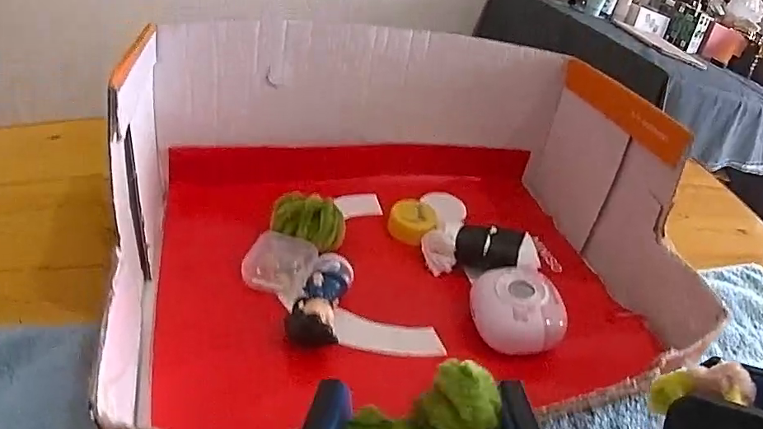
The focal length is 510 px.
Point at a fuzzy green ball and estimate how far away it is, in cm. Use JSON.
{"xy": [316, 220], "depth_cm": 25.5}
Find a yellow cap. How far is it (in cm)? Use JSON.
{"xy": [412, 220], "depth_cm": 29.8}
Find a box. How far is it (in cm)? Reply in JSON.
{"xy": [206, 86], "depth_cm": 26.3}
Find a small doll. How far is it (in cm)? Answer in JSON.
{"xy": [311, 317], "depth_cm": 20.8}
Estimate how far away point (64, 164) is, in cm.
30.2
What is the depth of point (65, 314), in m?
0.209
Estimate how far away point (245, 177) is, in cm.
30.4
